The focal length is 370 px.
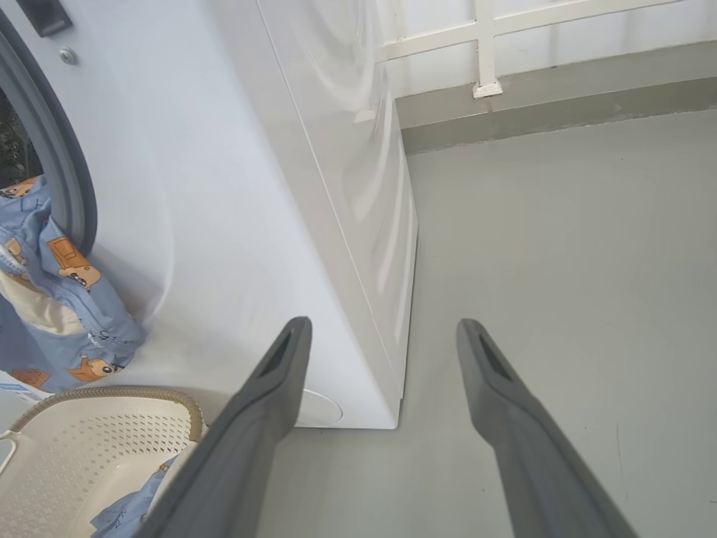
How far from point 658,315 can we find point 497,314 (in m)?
0.193

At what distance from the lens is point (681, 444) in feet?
1.077

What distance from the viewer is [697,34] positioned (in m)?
0.755

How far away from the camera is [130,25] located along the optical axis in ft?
0.514

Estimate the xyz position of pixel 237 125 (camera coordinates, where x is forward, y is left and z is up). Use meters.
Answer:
(0.181, 0.059, 0.071)

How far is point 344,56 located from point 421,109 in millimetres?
651

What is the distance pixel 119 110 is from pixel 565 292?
1.728 feet

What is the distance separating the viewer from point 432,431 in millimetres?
414

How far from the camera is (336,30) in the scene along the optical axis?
0.289 m

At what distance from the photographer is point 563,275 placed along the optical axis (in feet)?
1.687

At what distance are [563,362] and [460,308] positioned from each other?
5.94 inches

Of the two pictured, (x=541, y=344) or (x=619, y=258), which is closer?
(x=541, y=344)

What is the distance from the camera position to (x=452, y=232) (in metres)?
0.652

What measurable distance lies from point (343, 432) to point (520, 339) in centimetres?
25.4

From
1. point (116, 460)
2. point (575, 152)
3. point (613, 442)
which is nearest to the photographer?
point (613, 442)

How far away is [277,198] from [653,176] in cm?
69.7

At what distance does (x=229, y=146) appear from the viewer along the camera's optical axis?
0.624 ft

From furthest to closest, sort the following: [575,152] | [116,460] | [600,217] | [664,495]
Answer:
1. [575,152]
2. [600,217]
3. [116,460]
4. [664,495]

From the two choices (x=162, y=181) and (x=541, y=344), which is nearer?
(x=162, y=181)

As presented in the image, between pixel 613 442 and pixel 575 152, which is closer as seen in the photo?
pixel 613 442

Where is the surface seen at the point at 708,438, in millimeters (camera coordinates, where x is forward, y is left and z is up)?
(324, -340, -166)

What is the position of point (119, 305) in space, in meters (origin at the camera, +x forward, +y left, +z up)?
(0.300, 0.193, -0.029)

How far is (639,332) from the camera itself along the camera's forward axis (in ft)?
1.381
